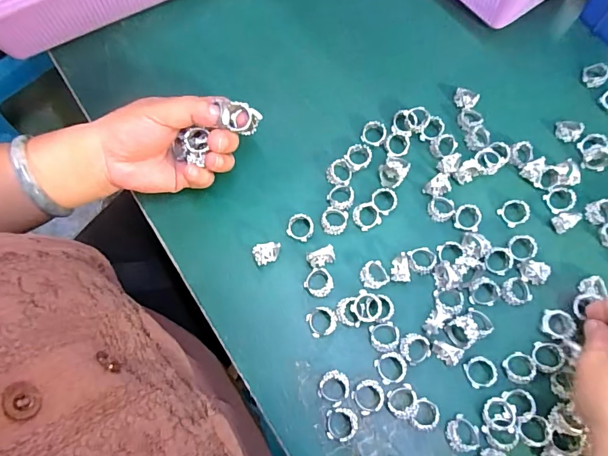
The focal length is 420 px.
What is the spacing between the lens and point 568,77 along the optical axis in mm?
417

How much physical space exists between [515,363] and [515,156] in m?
0.177

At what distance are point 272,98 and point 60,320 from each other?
0.924 feet

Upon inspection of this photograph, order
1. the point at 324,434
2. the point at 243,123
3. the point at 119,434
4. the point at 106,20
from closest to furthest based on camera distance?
the point at 119,434 → the point at 324,434 → the point at 243,123 → the point at 106,20

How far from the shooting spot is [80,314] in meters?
0.202

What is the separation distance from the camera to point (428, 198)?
37.0 cm

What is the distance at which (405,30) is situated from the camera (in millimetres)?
428

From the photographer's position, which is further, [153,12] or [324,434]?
[153,12]

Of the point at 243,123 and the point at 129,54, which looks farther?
the point at 129,54

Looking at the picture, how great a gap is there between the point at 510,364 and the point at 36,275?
0.320 metres

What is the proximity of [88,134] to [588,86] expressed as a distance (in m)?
0.452

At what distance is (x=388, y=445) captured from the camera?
0.304 m

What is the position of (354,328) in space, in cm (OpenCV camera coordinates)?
(3.9, 7.8, 33.0)

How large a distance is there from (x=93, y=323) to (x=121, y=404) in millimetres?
43

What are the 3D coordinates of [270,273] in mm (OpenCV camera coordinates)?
(-27, 37, 345)

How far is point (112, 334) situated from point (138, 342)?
20mm

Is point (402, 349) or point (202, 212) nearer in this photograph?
point (402, 349)

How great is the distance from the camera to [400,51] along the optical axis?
423 millimetres

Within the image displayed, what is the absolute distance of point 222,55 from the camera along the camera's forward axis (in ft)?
1.357

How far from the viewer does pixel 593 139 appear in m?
0.381

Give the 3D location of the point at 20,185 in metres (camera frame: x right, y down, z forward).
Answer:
(-0.212, -0.032, 0.316)

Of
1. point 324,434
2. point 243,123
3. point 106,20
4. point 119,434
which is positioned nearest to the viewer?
point 119,434

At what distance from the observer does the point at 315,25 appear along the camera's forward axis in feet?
1.407
